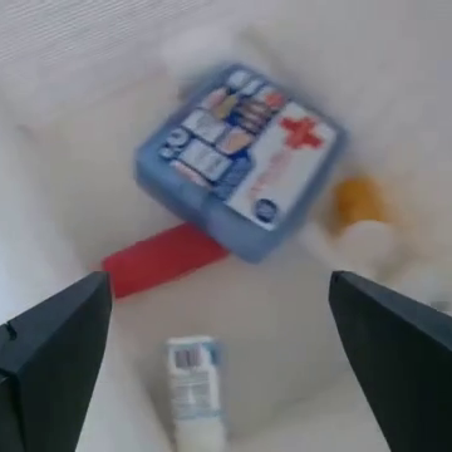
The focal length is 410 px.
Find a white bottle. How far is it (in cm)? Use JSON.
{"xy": [195, 376], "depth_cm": 30.2}
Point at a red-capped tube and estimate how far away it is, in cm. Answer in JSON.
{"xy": [158, 256], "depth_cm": 35.3}
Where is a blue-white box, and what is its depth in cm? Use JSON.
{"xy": [241, 158], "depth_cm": 33.6}
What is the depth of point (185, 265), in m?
0.35
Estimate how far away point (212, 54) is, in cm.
40.8
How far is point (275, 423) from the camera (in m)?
0.33
